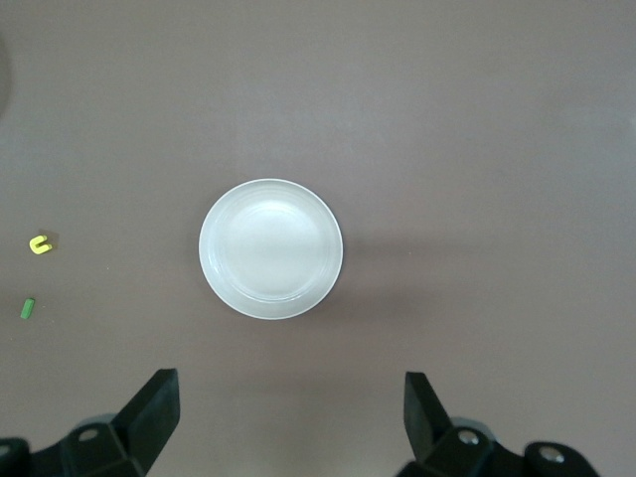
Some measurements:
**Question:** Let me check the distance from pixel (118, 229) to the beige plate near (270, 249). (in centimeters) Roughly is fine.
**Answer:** ~22 cm

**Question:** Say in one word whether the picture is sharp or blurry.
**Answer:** Sharp

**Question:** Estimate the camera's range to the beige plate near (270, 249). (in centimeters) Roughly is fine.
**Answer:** The depth is 55 cm.

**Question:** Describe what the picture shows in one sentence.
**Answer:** A round white plate sits on a plain grayish surface with a small yellow curved piece and a small green piece to its left, and two black gripper parts show at the bottom edge.

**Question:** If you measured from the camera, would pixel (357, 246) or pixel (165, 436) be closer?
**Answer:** The closer one is pixel (165, 436).

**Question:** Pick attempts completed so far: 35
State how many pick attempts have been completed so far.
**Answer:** 35 pick attempts

